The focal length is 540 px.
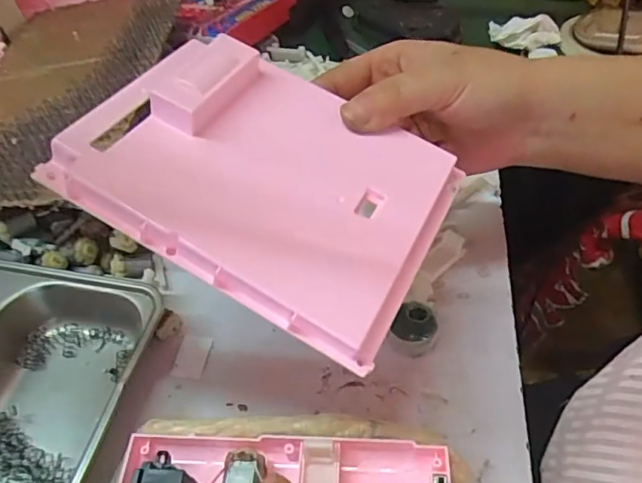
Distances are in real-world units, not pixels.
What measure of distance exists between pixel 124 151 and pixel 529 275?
84.6 cm

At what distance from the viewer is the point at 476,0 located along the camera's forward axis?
622mm

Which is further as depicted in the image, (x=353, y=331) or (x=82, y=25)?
(x=82, y=25)

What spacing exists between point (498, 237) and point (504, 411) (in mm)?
134

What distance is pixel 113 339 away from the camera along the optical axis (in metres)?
0.362

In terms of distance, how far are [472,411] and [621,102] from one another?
0.194 metres

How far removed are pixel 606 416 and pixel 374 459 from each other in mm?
141

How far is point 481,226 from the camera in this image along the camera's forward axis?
0.408 meters

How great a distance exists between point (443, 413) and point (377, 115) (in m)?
0.178

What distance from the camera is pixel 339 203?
0.786ft

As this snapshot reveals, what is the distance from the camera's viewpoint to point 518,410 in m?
0.317

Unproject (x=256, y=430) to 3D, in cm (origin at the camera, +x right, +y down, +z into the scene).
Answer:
(-3.3, 9.7, 27.8)

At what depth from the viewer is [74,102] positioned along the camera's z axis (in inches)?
16.26

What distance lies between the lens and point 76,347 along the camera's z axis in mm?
361

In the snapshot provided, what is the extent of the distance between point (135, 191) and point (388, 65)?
154 millimetres

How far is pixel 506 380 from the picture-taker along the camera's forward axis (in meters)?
0.331

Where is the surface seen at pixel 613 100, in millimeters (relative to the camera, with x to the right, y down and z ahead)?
(161, -77, 296)

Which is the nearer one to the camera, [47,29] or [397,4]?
[47,29]

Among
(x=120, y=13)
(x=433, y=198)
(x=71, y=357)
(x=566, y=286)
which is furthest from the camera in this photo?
(x=566, y=286)

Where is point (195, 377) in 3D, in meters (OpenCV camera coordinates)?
(-0.080, 0.087, 0.345)

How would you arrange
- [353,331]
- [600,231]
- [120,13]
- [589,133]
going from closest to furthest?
[353,331] → [589,133] → [120,13] → [600,231]

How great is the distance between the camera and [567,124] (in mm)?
295

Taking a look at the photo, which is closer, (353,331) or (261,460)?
(353,331)
